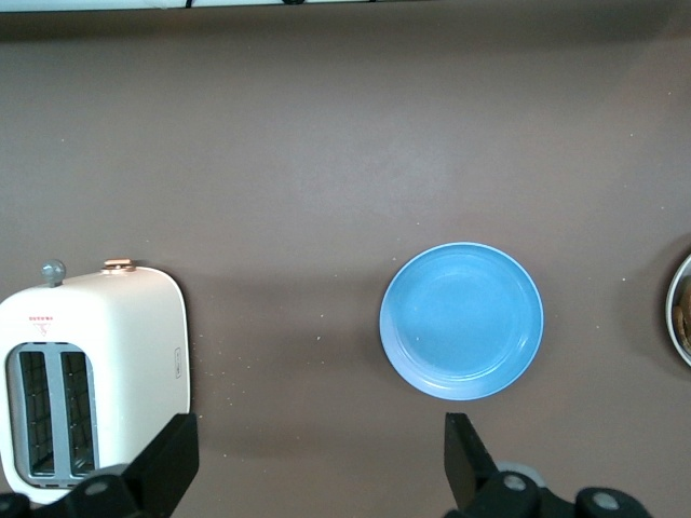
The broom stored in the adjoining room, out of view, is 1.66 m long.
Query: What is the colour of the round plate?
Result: Blue
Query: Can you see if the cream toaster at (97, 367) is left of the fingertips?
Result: yes
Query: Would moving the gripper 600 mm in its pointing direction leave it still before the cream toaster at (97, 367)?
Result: no
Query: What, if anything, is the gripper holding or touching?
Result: Nothing
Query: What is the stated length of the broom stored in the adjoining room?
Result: 1.66 m
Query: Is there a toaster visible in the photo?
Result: Yes, there is.
